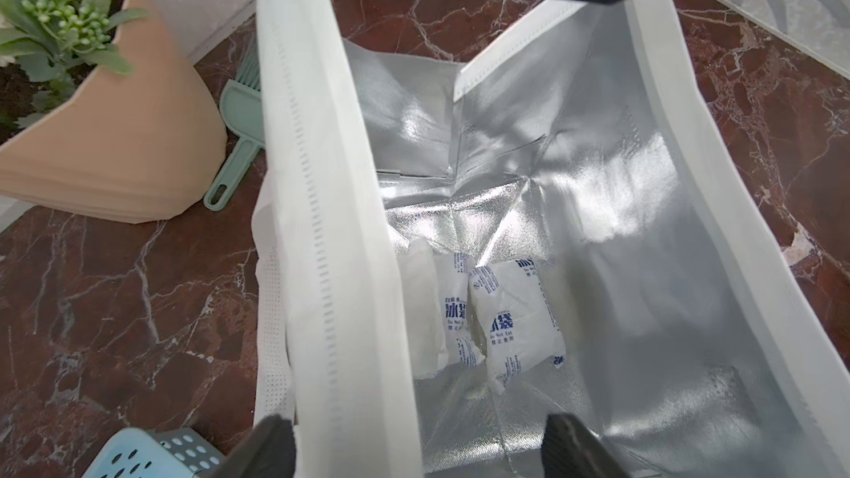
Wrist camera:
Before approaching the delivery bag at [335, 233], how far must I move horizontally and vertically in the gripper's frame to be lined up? 2.5 centimeters to the left; 3.2 centimeters up
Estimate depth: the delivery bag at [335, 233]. 11.5 centimeters
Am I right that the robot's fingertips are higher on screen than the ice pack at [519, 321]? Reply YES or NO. NO
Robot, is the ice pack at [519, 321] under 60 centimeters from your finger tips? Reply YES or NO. YES
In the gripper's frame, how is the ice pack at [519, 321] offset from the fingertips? 8.8 centimeters to the right; 13.8 centimeters down; 19.7 centimeters forward
